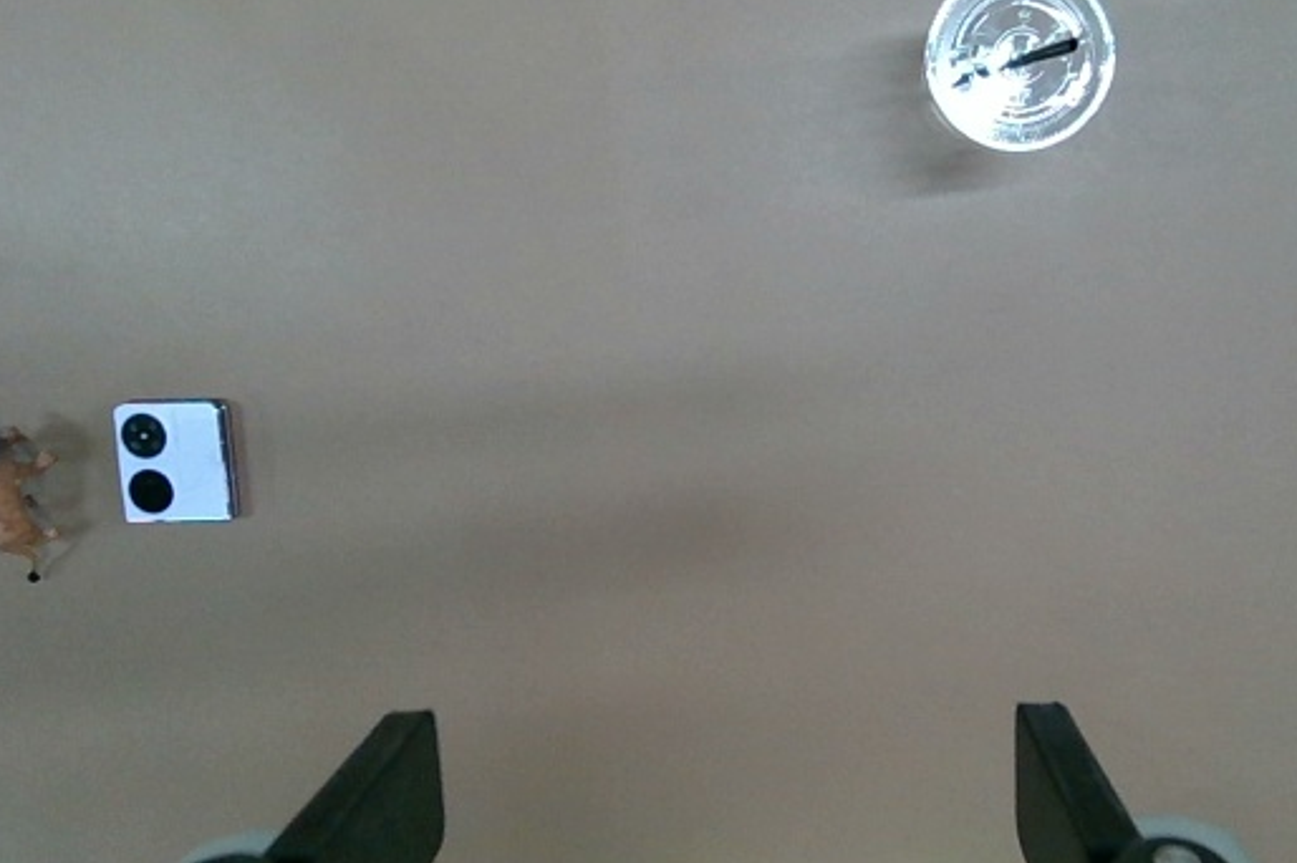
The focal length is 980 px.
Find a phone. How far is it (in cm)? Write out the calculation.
Location: (180, 463)
Endpoints: (170, 399), (181, 520)
Size in pixels = sqrt((181 - 170)**2 + (520 - 399)**2) = 121 px
True size ~ 8.7 cm
Depth = focal length * true size / size in pixels = 980 * 8.7 / 121 = 70.5 cm
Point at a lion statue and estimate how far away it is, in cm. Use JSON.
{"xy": [11, 490], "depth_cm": 67.6}
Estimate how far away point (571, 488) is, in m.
0.690
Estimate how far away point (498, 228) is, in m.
0.664
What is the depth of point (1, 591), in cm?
71.3
